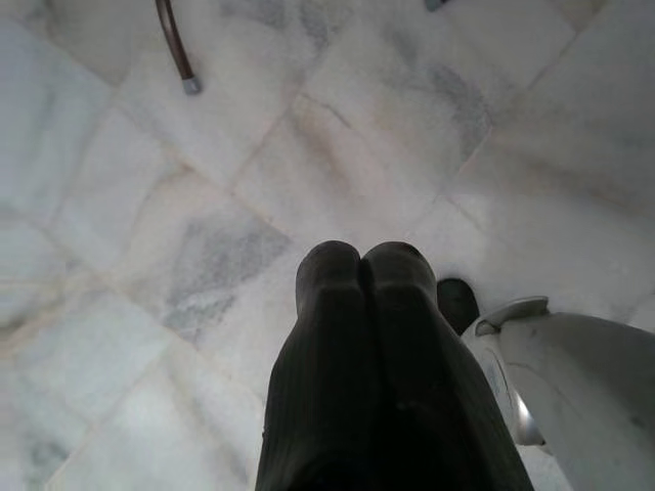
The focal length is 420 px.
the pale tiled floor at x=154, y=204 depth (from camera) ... 67.1 cm
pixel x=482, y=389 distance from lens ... 6.8 cm
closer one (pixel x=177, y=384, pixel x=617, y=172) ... pixel x=617, y=172
